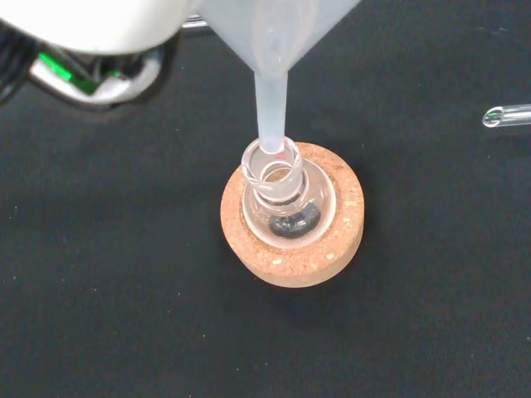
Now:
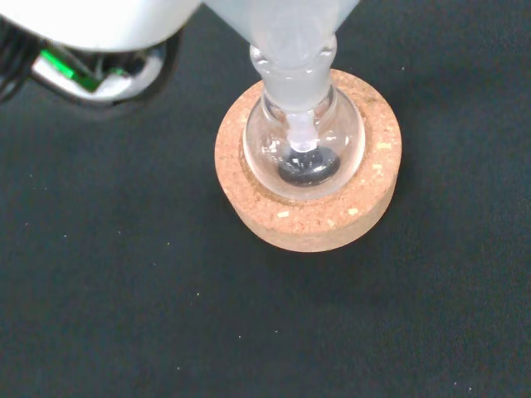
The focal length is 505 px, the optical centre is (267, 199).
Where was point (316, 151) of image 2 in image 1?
[299, 211]
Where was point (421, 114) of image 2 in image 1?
[381, 171]
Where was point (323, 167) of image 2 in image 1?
[305, 222]
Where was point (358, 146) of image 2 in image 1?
[330, 204]
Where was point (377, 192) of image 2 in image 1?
[348, 240]
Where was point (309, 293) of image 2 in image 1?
[301, 320]
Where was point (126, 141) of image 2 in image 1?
[148, 204]
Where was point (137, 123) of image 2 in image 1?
[155, 188]
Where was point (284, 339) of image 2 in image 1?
[284, 358]
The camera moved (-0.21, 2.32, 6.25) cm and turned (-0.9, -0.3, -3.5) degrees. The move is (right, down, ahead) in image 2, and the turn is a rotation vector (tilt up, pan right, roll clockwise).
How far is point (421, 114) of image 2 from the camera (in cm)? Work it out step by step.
Match in image 1: (381, 171)
Lens distortion: small
Without the rotation = (381, 171) rotated by (0.9, 0.3, 3.5) degrees = (386, 170)
Disparity in y = 170 - 114 = 56 px
Pixels from centre = 170 - 199 = -29 px
Depth = (focal length * move down - pixels from centre * move ahead) / disparity = (505 * 2.32 - (-29) * 6.25) / 56 = (1171.6 - (-181.25)) / 56 = 1352.85 / 56 = 24.2 cm
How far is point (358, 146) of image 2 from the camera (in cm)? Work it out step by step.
Match in image 1: (330, 204)
Lens distortion: small
Without the rotation = (330, 204) rotated by (0.9, 0.3, 3.5) degrees = (332, 200)
Disparity in y = 200 - 146 = 54 px
Pixels from centre = 200 - 199 = 1 px
Depth = (focal length * move down - pixels from centre * move ahead) / disparity = (505 * 2.32 - 1 * 6.25) / 54 = (1171.6 - 6.25) / 54 = 1165.35 / 54 = 21.6 cm
